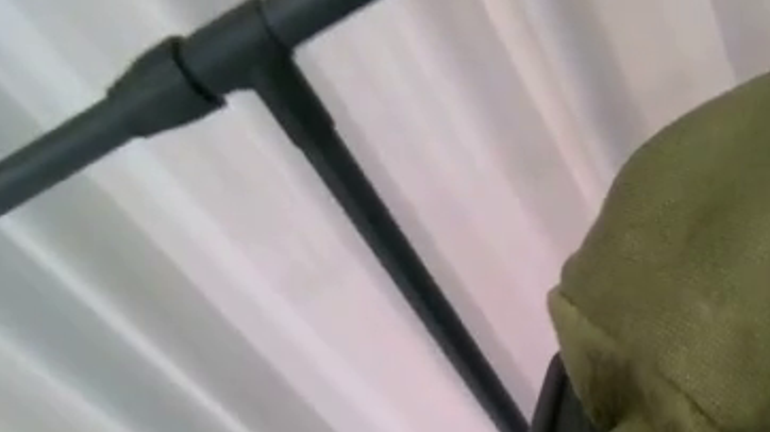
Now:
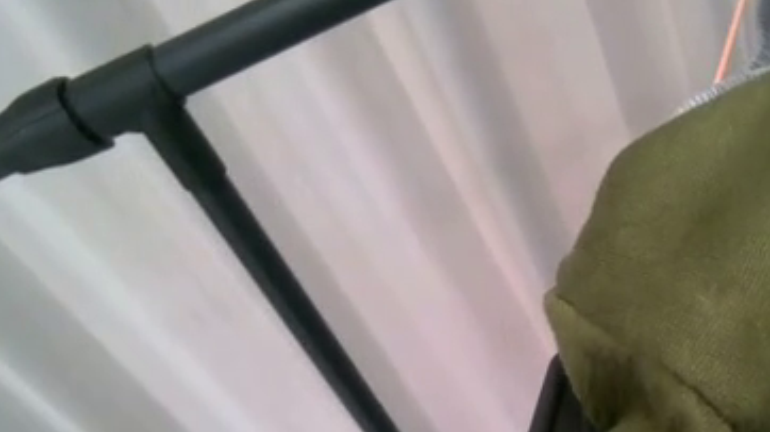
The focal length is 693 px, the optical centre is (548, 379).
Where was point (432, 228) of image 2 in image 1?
[529, 182]
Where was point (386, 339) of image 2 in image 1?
[483, 297]
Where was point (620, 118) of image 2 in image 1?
[724, 59]
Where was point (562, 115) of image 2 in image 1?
[665, 57]
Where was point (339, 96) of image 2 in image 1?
[435, 48]
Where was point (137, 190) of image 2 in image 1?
[249, 149]
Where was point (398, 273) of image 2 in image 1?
[495, 229]
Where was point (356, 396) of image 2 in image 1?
[467, 351]
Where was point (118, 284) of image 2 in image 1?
[229, 246]
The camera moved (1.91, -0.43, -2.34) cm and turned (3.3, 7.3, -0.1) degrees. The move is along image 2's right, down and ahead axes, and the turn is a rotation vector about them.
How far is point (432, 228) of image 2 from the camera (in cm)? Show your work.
Match in image 1: (529, 182)
Lens distortion: small
With the camera's turn undone = (529, 182) rotated by (-3.3, -7.3, 0.1) degrees = (441, 222)
Disparity in x = 441 - 432 = 9 px, too small to triangulate
Depth by eye ≈ 118.3 cm
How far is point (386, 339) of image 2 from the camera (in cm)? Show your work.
Match in image 1: (483, 297)
Lens distortion: small
With the camera's turn undone = (483, 297) rotated by (-3.3, -7.3, 0.1) degrees = (393, 336)
Disparity in x = 393 - 386 = 7 px, too small to triangulate
Depth by eye ≈ 129.2 cm
